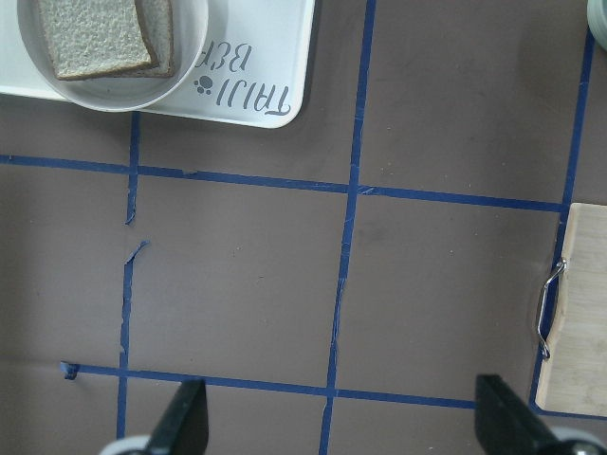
Fingertips: closer than 900 mm to the bread at (98, 38)?
yes
